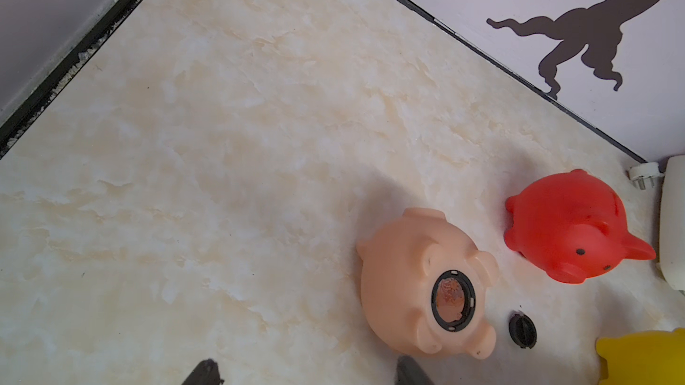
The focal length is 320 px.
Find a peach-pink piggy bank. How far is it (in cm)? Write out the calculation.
Location: (427, 275)
Edge pixels: (424, 355), (429, 208)
Size in the image = √((429 - 424)² + (355 - 208)²) = 147 px
Actual size ≈ 11.4 cm
Distance = focal length × actual size / size in the image = 320 × 11.4 / 147 = 24.8 cm
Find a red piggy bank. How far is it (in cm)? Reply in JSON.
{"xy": [569, 232], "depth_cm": 33.3}
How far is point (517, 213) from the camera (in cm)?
39.5
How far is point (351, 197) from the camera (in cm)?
35.7
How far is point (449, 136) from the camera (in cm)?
43.5
